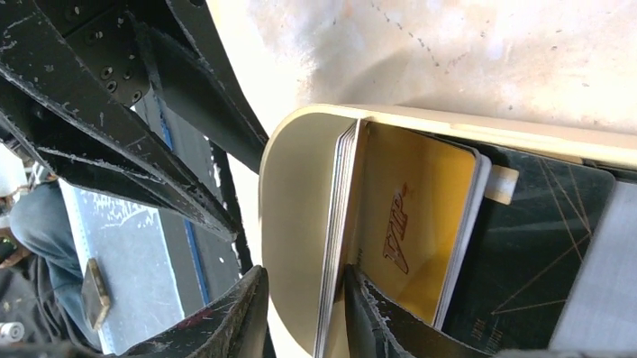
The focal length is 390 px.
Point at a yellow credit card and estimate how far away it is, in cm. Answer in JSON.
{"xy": [418, 169], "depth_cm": 13.0}
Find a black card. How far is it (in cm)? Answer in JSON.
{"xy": [532, 234], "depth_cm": 11.5}
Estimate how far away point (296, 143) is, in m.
0.150
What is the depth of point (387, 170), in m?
0.134
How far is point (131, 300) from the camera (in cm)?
49.1
